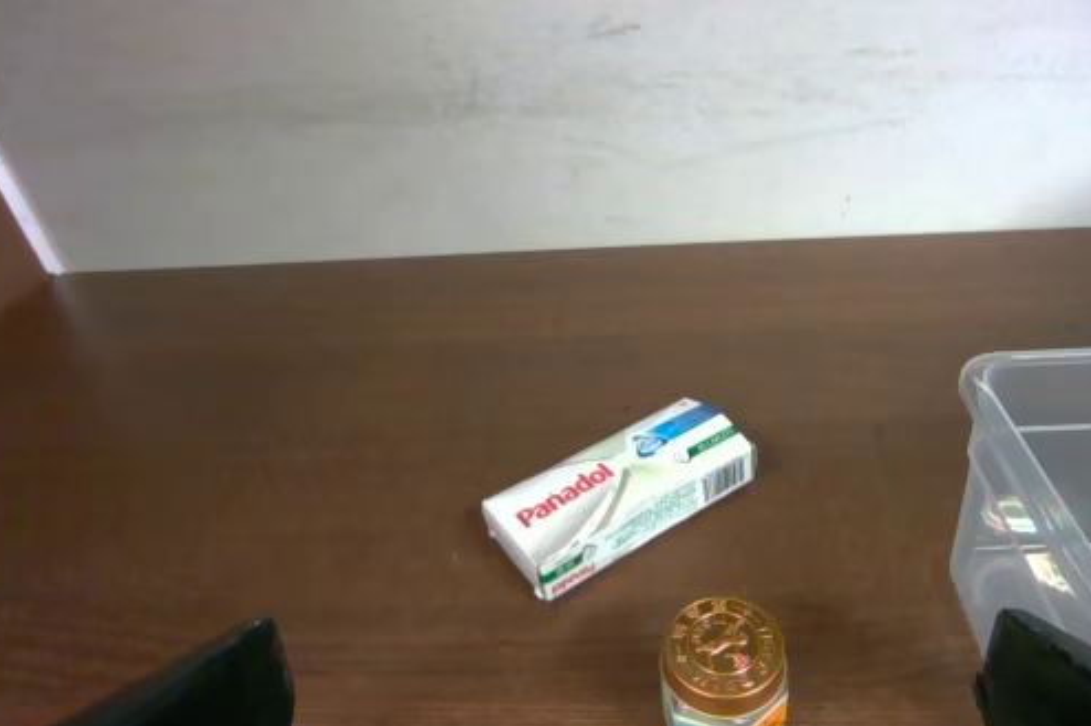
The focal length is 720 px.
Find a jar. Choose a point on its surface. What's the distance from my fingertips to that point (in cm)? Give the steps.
Where the fingertips would meet: at (636, 652), depth ~ 9.5 cm
Jar: at (721, 647), depth ~ 22.5 cm
Ahead = object depth - fingertip depth = 22.5 - 9.5 = 13.0 cm
Right of the fingertips ~ 2.5 cm
Down from the fingertips ~ 4.4 cm
Total distance = sqrt(ahead**2 + right**2 + down**2) = sqrt(13.0**2 + 2.5**2 + 4.4**2) = 14.0 cm
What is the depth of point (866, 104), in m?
0.56
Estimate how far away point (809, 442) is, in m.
0.39
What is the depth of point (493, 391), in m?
0.45
